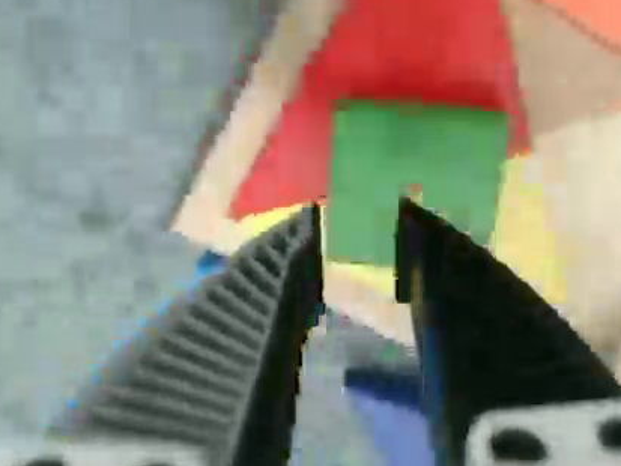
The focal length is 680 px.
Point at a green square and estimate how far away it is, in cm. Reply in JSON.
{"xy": [420, 161], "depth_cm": 14.0}
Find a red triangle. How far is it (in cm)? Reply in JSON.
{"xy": [423, 24], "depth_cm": 13.9}
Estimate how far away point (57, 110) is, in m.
0.15
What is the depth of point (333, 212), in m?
0.14
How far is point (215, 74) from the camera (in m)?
0.15
